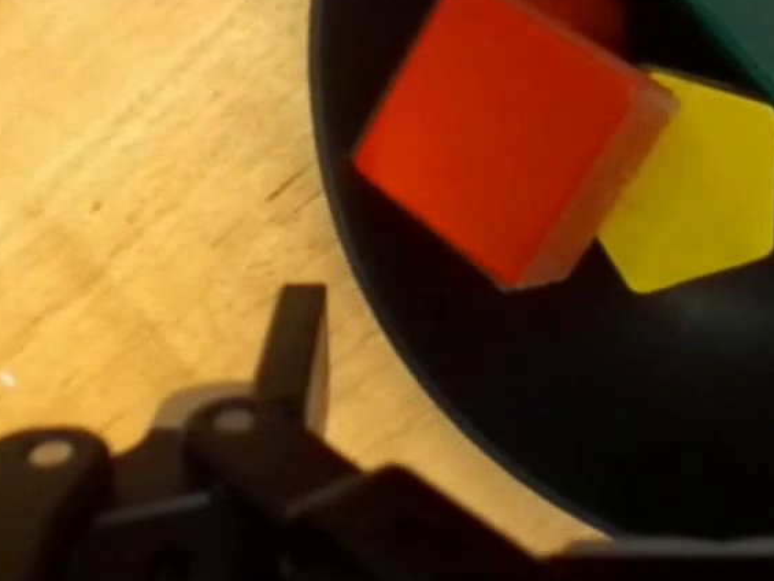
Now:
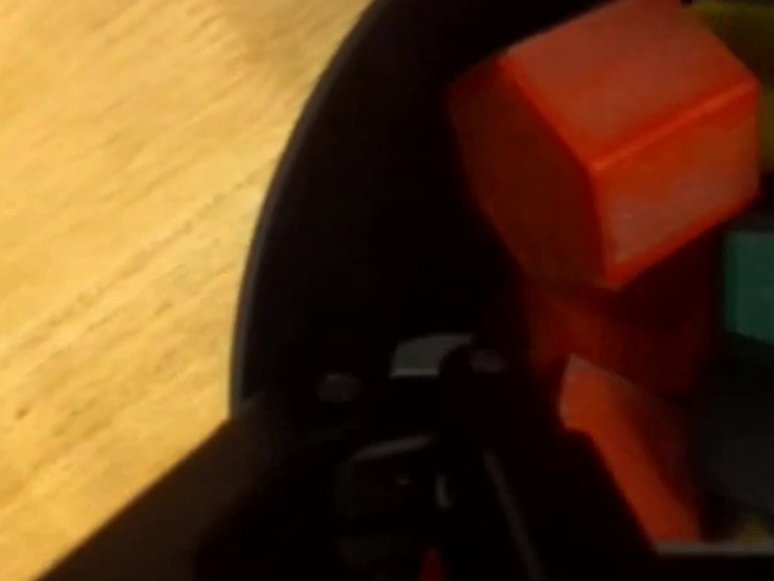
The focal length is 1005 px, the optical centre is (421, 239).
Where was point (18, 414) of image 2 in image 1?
[93, 208]
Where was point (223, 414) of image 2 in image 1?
[276, 186]
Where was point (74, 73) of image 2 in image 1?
out of view
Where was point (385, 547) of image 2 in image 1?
on the gripper
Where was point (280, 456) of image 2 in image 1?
on the gripper
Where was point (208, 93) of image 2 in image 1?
out of view
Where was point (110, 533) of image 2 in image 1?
on the gripper
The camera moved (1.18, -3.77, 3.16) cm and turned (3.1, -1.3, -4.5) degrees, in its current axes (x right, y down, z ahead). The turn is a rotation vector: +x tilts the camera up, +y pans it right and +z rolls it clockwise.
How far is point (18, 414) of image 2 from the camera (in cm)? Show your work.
Match in image 1: (93, 208)
Lens distortion: small
Corrected for the turn = (93, 208) rotated by (-3.1, 1.3, 4.5) degrees = (120, 238)
Parallax in y = 238 - 414 = -176 px
Pixels from centre = 238 - 239 = -1 px
Depth = (focal length · move down - pixels from centre · move ahead) / parallax = (1005 · (-3.77) - (-1) · 3.16) / (-176) = (-3788.85 - (-3.16)) / (-176) = -3785.69 / (-176) = 21.5 cm
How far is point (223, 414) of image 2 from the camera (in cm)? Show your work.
Match in image 1: (276, 186)
Lens distortion: small
Corrected for the turn = (276, 186) rotated by (-3.1, 1.3, 4.5) degrees = (302, 230)
Parallax in y = 230 - 414 = -184 px
Pixels from centre = 230 - 239 = -9 px
Depth = (focal length · move down - pixels from centre · move ahead) / parallax = (1005 · (-3.77) - (-9) · 3.16) / (-184) = (-3788.85 - (-28.44)) / (-184) = -3760.41 / (-184) = 20.4 cm
